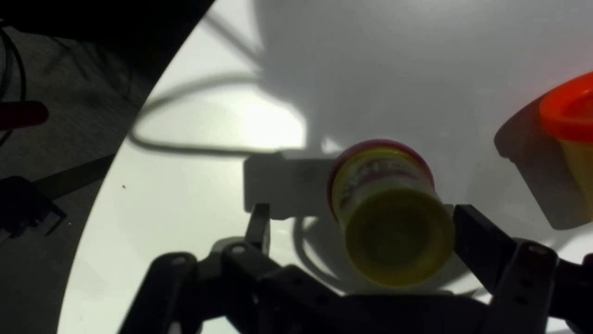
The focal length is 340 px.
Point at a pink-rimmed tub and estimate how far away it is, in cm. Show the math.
Position in the image: (395, 232)
Endpoints: (341, 232), (436, 194)
Size in pixels = √((436 − 341)² + (232 − 194)²) = 102 px
True size ≈ 3.6 cm
Distance = focal length × true size / size in pixels = 340 × 3.6 / 102 = 12.0 cm
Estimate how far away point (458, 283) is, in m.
0.184
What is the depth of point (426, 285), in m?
0.187
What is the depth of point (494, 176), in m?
0.166
